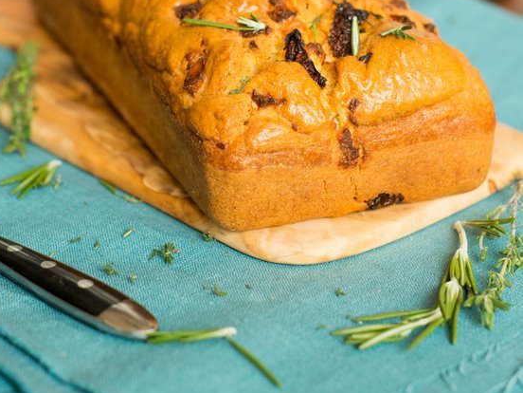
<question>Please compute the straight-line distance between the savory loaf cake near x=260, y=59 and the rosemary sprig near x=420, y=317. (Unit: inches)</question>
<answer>My estimate is 4 in.</answer>
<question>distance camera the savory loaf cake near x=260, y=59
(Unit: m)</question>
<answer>Estimated at 0.55 m.</answer>
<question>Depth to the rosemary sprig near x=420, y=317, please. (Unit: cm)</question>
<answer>I'd estimate 51 cm.</answer>
